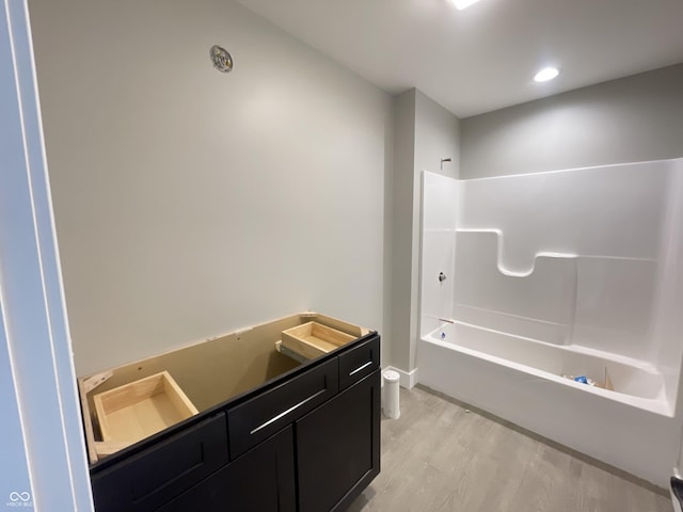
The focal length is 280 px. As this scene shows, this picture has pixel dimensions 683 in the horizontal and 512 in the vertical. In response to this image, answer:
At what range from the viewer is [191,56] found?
1.29 m

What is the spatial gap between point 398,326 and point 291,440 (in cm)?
163

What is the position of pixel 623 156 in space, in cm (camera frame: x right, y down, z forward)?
(219, -77, 221)

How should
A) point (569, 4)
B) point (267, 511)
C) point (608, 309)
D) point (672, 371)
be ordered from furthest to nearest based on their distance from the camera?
1. point (608, 309)
2. point (672, 371)
3. point (569, 4)
4. point (267, 511)

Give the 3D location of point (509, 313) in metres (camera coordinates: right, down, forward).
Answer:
(1.59, 0.54, 2.69)

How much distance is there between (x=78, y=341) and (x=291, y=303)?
1.00 metres

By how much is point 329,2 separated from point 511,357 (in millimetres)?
2956

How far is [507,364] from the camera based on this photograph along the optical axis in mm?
2115

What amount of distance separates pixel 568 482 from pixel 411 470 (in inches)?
34.5

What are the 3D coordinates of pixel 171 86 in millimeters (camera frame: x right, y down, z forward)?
(-744, -739, 1244)

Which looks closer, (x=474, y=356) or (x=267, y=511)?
(x=267, y=511)

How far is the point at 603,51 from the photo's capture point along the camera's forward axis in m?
1.82

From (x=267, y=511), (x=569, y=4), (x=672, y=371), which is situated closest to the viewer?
(x=267, y=511)

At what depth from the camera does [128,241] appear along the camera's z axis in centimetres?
117

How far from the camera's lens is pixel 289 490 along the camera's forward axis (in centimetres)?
110

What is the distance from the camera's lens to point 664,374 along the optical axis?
1.90 m

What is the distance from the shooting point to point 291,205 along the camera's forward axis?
5.70ft

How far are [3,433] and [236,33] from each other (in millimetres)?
1730

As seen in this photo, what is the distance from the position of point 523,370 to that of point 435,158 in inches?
73.3

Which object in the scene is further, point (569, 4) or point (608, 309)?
point (608, 309)

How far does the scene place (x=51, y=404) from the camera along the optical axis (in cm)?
37

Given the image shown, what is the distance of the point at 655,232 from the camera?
2.03 metres
